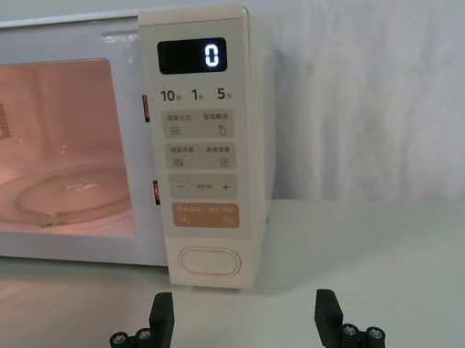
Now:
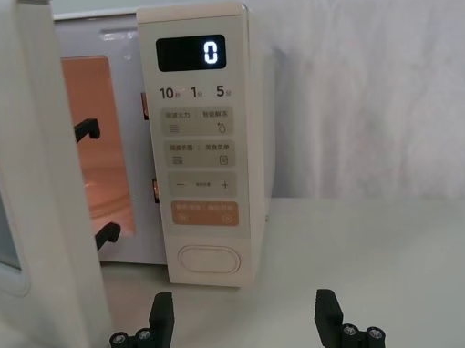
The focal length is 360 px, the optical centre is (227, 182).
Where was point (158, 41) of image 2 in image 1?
[159, 44]
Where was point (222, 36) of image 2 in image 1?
[222, 39]
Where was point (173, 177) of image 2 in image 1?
[174, 179]
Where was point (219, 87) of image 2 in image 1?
[220, 90]
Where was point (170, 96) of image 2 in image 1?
[171, 98]
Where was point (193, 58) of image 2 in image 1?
[194, 61]
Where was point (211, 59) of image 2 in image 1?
[212, 62]
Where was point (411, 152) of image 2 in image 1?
[411, 154]
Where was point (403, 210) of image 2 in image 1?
[403, 212]
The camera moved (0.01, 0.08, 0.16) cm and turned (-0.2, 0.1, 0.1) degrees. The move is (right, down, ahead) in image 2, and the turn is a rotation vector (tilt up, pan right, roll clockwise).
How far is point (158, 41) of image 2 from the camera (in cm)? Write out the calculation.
Same point in image 1: (159, 44)
Lens distortion: small
With the camera's turn undone = (159, 44) rotated by (0.2, -0.1, -0.1) degrees = (158, 43)
Disparity in y = 43 - 41 = 2 px, too small to triangulate
Depth ≈ 26.5 cm
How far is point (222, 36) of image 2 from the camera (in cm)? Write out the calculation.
Same point in image 1: (222, 39)
Lens distortion: small
With the camera's turn undone = (222, 39) rotated by (0.2, -0.1, -0.1) degrees = (221, 38)
Disparity in y = 38 - 36 = 2 px, too small to triangulate
Depth ≈ 25.7 cm
